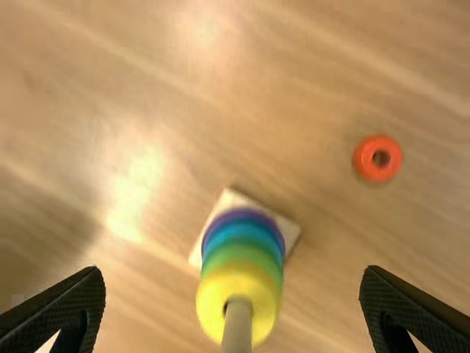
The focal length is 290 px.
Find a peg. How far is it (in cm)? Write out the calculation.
Position in the image: (238, 323)
Opposite edges: (224, 325), (251, 325)
Size in the image = 251 − 224 = 27 px
True size ≈ 1.3 cm
Depth = focal length × true size ÷ size in the image = 290 × 1.3 ÷ 27 = 14.0 cm
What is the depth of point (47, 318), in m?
0.068
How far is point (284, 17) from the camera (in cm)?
28.1
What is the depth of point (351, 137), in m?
0.285
